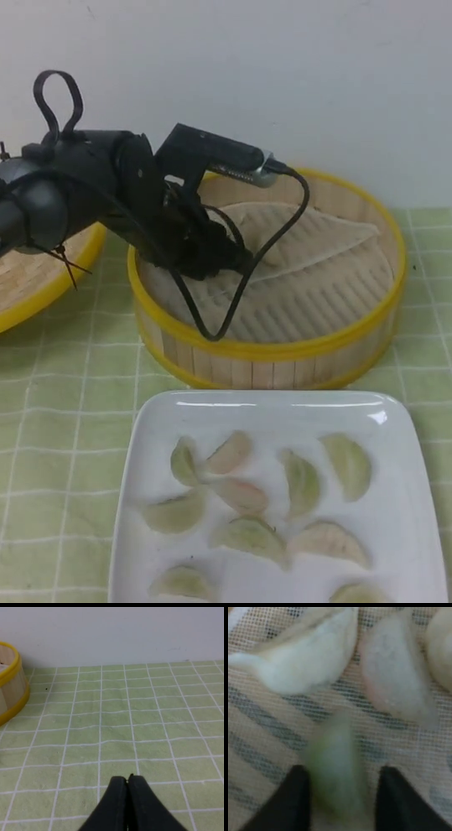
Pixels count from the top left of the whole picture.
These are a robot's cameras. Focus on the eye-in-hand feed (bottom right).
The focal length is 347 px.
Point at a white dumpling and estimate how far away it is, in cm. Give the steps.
Location: (308, 656)
Endpoints: (293, 624), (332, 683)
Apparent size = √((332 - 293)² + (683 - 624)²) = 71 px
True size ≈ 2.5 cm
Distance from the camera = focal length × true size / apparent size = 347 × 2.5 / 71 = 12.2 cm
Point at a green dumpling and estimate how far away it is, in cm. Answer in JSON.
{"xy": [333, 755], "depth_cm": 11.2}
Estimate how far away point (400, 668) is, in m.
0.115
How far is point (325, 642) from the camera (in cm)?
11.9
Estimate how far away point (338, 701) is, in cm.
12.1
